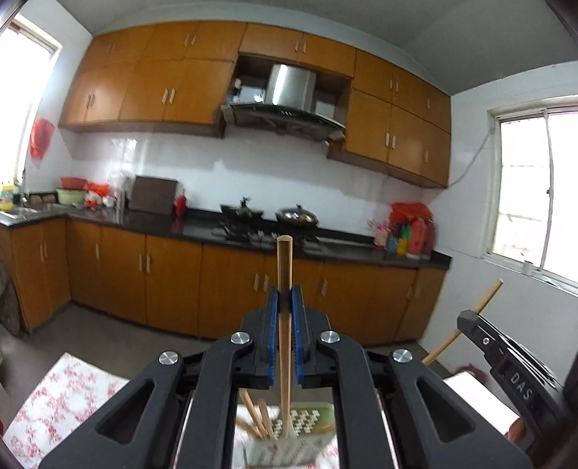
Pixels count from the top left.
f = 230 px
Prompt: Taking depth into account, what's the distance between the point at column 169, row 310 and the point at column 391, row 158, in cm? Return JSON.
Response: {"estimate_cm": 187.6}

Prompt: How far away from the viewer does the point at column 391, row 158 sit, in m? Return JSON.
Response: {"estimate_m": 1.560}

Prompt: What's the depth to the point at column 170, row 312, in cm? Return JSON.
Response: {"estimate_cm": 128.6}

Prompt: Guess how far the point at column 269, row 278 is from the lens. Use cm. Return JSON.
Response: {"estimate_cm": 135.2}

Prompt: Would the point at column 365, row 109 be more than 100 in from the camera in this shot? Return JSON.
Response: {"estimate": false}

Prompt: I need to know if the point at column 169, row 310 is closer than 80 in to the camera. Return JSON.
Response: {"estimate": true}

